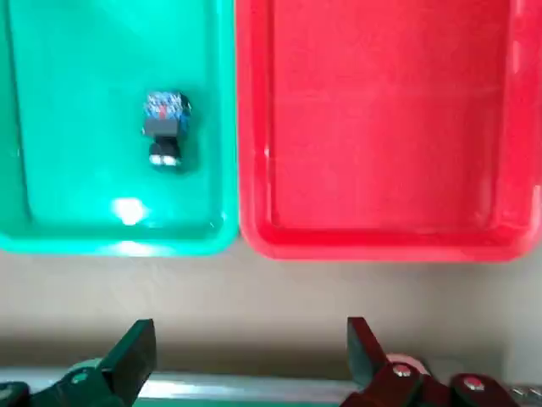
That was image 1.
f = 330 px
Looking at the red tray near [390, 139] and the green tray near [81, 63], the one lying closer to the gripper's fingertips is the red tray.
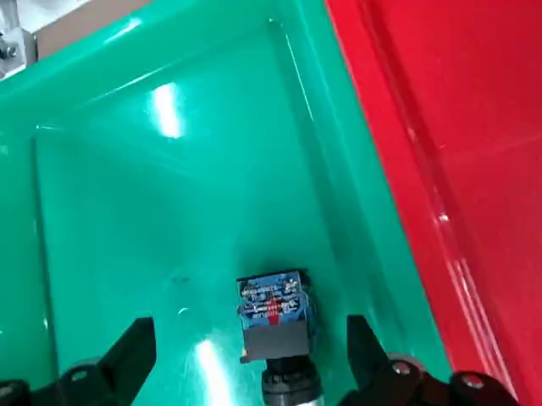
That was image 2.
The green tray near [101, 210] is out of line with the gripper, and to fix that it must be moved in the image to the right.
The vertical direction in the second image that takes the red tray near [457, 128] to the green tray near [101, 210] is down.
